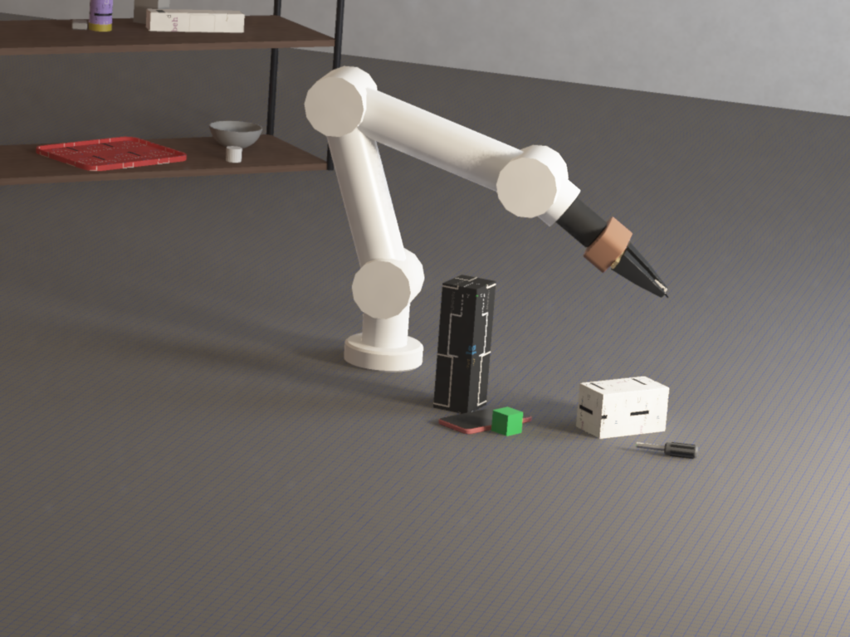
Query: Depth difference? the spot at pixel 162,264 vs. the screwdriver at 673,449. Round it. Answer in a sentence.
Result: It's 1.0 metres farther away.
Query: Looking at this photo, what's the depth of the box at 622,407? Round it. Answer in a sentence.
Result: The depth is 5.0 metres.
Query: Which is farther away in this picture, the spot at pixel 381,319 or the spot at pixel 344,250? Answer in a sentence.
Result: The spot at pixel 344,250 lies farther out.
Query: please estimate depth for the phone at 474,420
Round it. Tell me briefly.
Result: Roughly 5.0 metres from the viewpoint.
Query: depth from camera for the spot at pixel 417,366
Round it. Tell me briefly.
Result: Estimated at 5.3 metres.
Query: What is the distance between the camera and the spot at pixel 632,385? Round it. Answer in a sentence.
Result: The depth is 5.0 metres.
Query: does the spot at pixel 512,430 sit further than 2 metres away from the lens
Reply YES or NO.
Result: YES
